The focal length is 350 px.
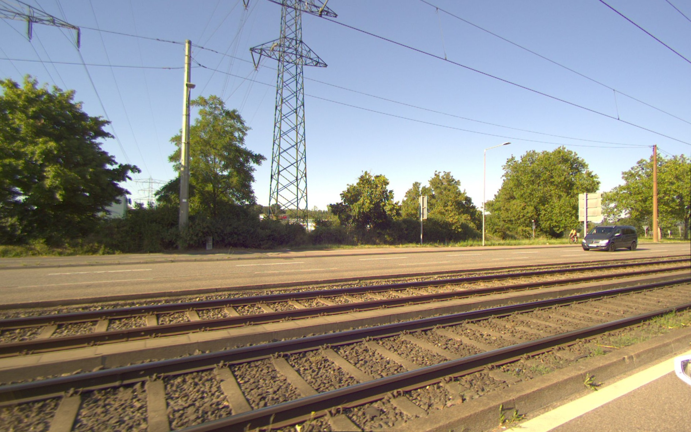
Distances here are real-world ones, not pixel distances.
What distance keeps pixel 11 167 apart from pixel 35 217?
259 cm

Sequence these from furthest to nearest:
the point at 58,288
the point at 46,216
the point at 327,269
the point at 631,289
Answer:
the point at 46,216 > the point at 327,269 > the point at 631,289 > the point at 58,288

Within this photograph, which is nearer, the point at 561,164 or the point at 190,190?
the point at 190,190

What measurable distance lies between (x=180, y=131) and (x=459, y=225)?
87.4 ft

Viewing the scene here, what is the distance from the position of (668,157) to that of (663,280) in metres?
70.4

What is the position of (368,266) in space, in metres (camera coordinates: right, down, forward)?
(0.71, 1.64, 12.62)

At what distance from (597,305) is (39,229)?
861 inches

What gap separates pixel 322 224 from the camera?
25880 millimetres

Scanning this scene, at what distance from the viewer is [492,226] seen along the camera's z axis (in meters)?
42.1

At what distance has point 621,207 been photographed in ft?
197

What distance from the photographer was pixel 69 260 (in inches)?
569

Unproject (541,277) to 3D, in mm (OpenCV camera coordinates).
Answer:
(6156, 1792, 11282)

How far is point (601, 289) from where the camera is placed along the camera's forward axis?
8.49 m

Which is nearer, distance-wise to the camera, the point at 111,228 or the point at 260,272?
the point at 260,272

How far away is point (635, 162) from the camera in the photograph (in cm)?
5631

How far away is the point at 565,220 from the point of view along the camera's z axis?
59.2m

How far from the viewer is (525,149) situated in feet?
215

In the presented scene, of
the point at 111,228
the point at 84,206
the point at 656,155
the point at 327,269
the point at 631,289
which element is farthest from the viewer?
the point at 656,155

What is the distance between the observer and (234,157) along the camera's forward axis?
70.7 feet

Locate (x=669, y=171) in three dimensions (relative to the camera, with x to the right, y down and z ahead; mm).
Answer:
(48000, -6716, 52944)

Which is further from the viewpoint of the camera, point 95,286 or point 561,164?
point 561,164

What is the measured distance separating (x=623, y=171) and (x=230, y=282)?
225ft

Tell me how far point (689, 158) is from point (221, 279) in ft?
263
